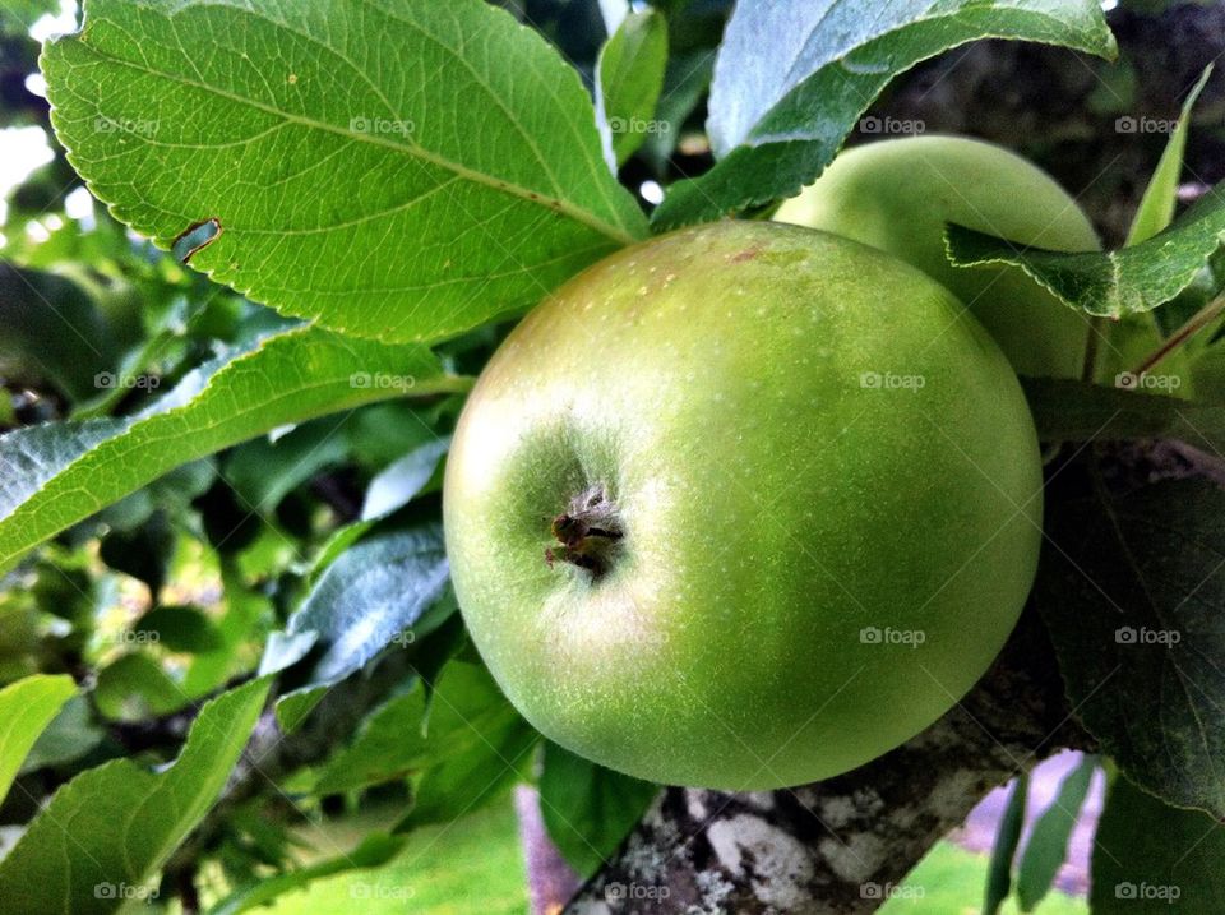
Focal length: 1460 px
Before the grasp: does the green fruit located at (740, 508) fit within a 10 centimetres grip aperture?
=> yes
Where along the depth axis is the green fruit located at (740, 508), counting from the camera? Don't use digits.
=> nineteen centimetres
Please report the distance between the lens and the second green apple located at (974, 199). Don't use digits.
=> twenty-four centimetres
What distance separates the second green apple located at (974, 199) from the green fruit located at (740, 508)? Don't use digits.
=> eight centimetres
